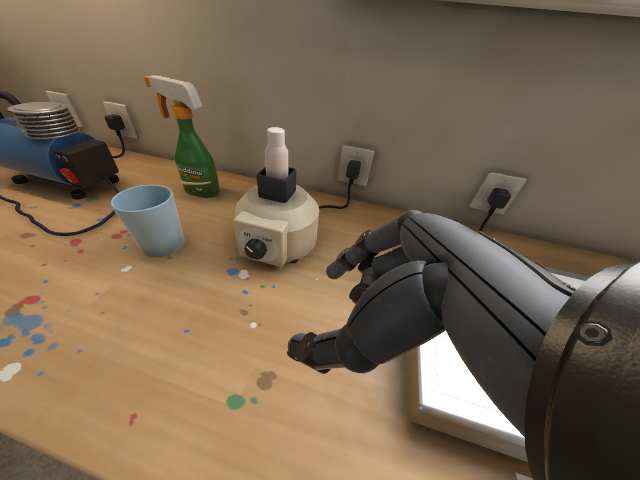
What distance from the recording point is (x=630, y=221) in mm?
470

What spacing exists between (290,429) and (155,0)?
745 mm

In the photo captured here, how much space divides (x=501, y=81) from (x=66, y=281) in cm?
74.5

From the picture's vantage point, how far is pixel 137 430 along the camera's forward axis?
0.231m

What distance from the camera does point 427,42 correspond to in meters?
0.394

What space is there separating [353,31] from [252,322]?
0.499m

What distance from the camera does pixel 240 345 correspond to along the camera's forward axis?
301mm

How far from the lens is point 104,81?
1.955ft

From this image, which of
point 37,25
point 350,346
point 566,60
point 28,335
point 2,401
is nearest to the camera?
point 350,346

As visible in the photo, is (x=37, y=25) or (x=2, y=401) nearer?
(x=2, y=401)

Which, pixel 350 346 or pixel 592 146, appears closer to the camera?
pixel 350 346

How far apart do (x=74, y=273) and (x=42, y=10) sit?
0.634 meters

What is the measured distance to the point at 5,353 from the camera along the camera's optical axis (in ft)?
0.890

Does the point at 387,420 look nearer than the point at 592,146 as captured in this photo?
Yes

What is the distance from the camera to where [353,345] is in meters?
0.088

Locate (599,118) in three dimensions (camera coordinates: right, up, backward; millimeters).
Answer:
(457, 199, -393)

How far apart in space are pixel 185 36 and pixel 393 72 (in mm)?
422

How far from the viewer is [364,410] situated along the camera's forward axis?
0.850 feet

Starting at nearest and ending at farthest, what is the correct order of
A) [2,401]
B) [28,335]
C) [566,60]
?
1. [2,401]
2. [28,335]
3. [566,60]

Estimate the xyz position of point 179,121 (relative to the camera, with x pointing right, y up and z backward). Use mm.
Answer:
(-267, 225, -456)

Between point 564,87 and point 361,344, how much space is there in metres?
0.555

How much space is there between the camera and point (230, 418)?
24.4cm

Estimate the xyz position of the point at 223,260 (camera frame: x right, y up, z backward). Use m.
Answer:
(-0.164, -0.035, -0.407)
